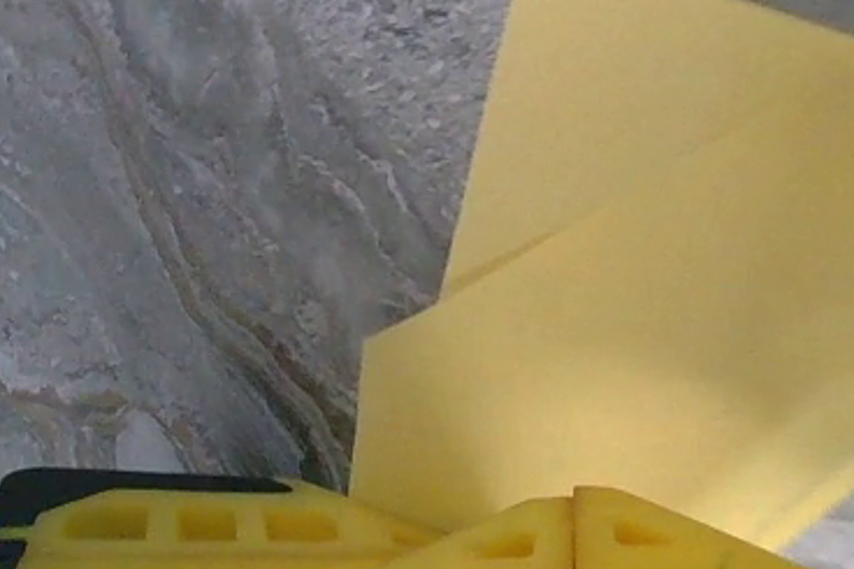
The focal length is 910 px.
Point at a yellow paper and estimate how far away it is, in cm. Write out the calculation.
Location: (760, 282)
Opposite edges: (784, 541), (813, 26)
Size in the image = sqrt((813 - 784)^2 + (541 - 26)^2) = 516 px
Physical size ≈ 6.1 cm
Depth = focal length * physical size / size in the image = 910 * 6.1 / 516 = 10.8 cm
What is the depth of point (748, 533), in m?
0.11
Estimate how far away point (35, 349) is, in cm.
17.9
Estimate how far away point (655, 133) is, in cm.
10.9
